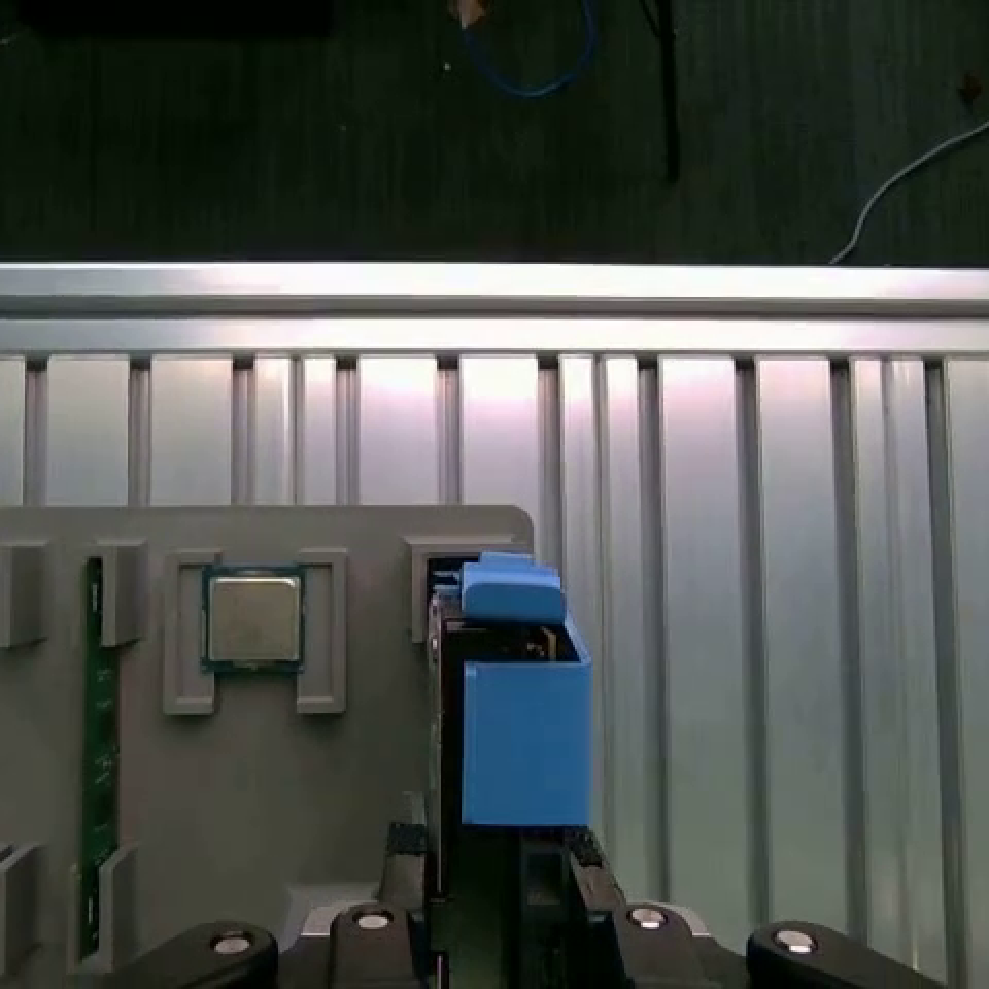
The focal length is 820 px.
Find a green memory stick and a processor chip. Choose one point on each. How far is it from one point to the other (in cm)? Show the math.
Green memory stick: pixel (99, 763), depth ~ 28.2 cm
Processor chip: pixel (252, 615), depth ~ 28.9 cm
Gap across the image ~ 7.3 cm
Depth gap = 28.9 - 28.2 = 0.7 cm
Distance = sqrt(gap across the image**2 + depth gap**2) = sqrt(7.3**2 + 0.7**2) = 7.3 cm
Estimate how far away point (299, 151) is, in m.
1.127
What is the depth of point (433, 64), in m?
1.141
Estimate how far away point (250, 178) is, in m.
1.123
